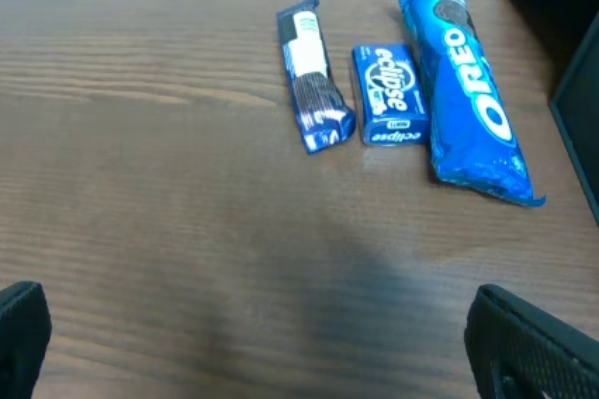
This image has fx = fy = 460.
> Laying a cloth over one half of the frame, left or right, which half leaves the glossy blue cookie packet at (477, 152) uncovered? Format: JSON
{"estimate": "left"}
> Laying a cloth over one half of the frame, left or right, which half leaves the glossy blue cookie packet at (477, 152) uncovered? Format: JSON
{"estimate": "left"}
